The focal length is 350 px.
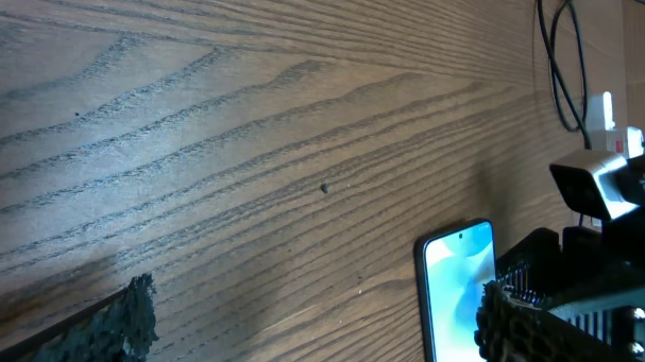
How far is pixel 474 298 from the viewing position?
0.818 feet

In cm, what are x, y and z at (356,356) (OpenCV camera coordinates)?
(1.8, 9.5, 18.6)

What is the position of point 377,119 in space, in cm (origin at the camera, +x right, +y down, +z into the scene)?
(3.2, -3.6, 20.3)

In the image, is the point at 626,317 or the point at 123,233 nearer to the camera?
the point at 123,233

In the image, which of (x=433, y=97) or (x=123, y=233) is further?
(x=433, y=97)

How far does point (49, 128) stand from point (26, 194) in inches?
0.80

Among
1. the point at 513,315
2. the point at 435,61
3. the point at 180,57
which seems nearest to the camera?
the point at 513,315

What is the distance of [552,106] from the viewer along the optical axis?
0.42 meters

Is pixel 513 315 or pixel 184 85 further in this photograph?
pixel 184 85

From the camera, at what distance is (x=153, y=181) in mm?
121

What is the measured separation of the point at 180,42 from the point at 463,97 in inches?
8.63

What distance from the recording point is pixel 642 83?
763mm

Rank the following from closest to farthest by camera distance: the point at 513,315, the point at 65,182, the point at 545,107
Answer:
the point at 513,315
the point at 65,182
the point at 545,107

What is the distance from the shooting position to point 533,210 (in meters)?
0.37

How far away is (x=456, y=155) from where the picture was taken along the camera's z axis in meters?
0.26

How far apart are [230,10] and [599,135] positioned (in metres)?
0.57

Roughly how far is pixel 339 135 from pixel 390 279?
9.2cm

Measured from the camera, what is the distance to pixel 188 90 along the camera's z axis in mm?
130

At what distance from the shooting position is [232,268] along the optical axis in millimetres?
140

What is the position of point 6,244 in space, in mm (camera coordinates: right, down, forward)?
(-89, 18, 96)

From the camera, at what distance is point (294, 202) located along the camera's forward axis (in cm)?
16.2

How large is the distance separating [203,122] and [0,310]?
83 millimetres

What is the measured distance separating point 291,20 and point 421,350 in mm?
214
